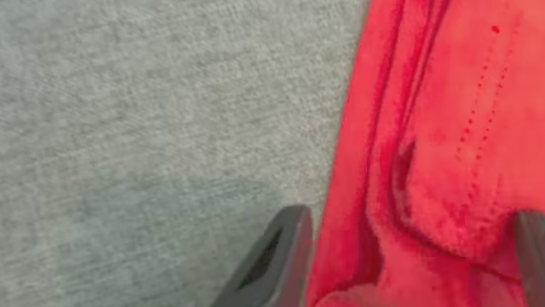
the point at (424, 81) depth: 11 cm.
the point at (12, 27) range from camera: 12 cm.
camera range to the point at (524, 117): 11 cm.
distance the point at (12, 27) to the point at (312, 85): 6 cm.
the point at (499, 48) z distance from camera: 11 cm.
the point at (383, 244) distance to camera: 10 cm.
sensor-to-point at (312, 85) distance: 12 cm.
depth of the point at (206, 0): 12 cm.
